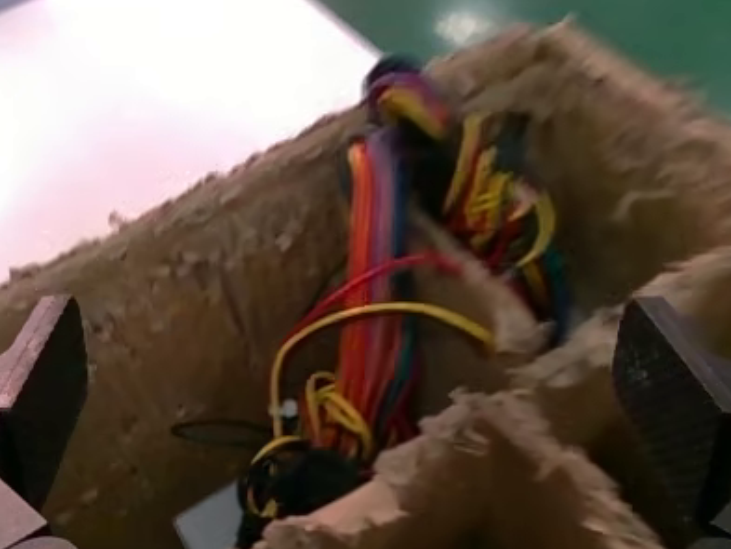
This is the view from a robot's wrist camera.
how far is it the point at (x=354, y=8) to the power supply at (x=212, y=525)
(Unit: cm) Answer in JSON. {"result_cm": 170.3}
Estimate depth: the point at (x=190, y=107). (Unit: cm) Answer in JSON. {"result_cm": 70.7}
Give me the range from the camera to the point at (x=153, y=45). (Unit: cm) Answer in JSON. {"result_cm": 77.1}
